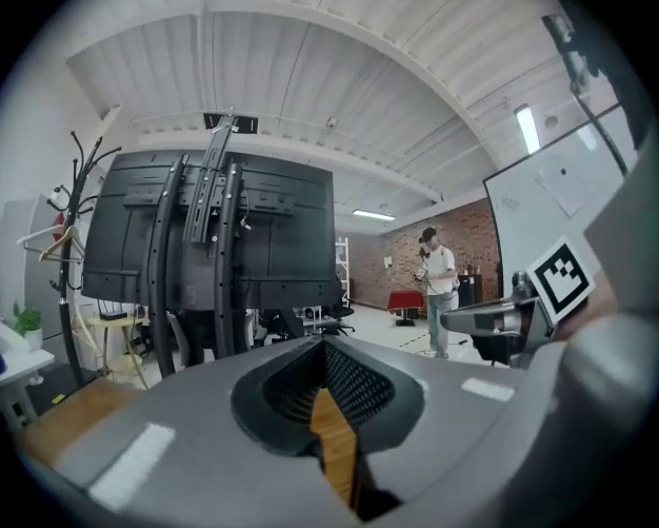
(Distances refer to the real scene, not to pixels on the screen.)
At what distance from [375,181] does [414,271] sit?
2194 millimetres

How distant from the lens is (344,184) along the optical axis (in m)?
2.65

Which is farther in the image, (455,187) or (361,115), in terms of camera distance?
(455,187)

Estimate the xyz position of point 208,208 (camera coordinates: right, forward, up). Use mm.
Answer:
(-368, 401, 171)

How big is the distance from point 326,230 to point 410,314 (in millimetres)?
3193

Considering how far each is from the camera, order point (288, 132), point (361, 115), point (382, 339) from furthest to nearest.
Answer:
1. point (382, 339)
2. point (288, 132)
3. point (361, 115)

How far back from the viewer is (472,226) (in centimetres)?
240.2

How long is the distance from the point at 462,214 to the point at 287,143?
3.29 meters

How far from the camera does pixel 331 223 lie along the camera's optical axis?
0.67 metres

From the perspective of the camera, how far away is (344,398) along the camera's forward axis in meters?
0.08

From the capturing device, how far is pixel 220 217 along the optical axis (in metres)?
0.39

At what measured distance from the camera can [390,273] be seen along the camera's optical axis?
4051mm

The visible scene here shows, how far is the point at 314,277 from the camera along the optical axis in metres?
0.60

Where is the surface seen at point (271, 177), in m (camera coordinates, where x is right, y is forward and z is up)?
(-0.235, 0.574, 0.351)

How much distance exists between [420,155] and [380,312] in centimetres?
351.2

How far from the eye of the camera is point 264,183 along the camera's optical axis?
1.612ft

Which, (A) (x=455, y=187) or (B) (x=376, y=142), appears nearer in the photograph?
(B) (x=376, y=142)

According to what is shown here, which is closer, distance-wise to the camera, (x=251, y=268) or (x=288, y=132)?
(x=251, y=268)

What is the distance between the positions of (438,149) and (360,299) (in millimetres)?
4234

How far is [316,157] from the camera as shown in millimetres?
1785

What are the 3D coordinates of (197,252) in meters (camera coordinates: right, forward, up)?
(-0.416, 0.413, 0.036)

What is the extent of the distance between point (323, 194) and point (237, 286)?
1.686ft

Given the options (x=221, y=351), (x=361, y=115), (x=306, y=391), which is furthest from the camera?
(x=361, y=115)
